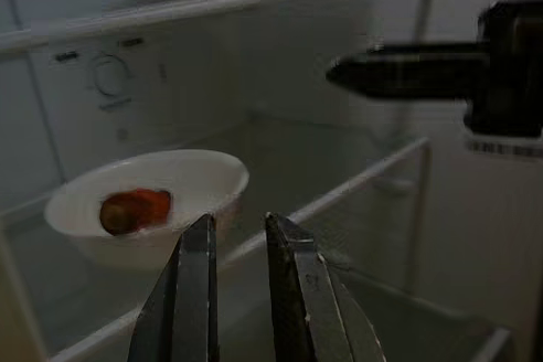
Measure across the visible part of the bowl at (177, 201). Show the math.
Physical span ≈ 13.9 cm
Opposite edges: (67, 237), (247, 180)
Span in the image = sqrt((247 - 67)^2 + (237 - 180)^2) = 189 px
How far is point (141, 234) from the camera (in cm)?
30.1
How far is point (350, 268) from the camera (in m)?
0.65
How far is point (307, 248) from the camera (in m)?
0.09
